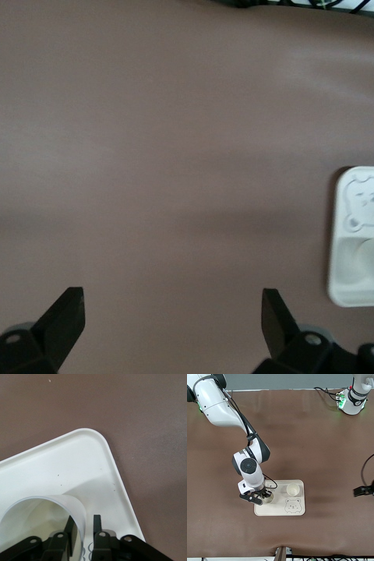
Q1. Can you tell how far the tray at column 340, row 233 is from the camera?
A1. Its depth is about 0.465 meters.

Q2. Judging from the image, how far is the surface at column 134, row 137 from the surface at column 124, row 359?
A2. 0.335 meters

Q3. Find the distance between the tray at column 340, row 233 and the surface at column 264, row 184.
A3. About 0.146 meters.

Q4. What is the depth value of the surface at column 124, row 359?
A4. Somewhere near 0.455 meters.

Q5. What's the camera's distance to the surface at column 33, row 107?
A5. It's about 0.412 meters away.

